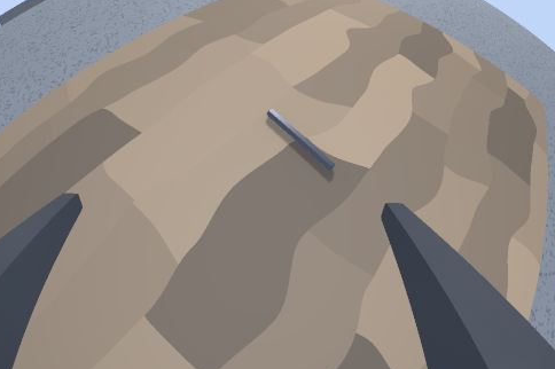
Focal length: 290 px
[request] The driver bit is to the right of the end effector, true? True or false?
[reply] True
[request] what's the in-plane offset to point <184, 80> from the tool tip's line
In centimetres, please.
[reply] 4.6 cm left; 0.7 cm up
[request] What is the remaining forward travel for the fingers to reach the driver bit, in centimetres?
[reply] 8.7 cm
[request] How far in front of the end effector tip, along its axis, is point <492, 150>, in centimetres?
[reply] 9.6 cm
[request] Checking alignment with point <492, 150>: does the arm go left or right?
[reply] Right
[request] how far is point <184, 80> in front of gripper along the direction its pointing
In centimetres, please.
[reply] 14.2 cm
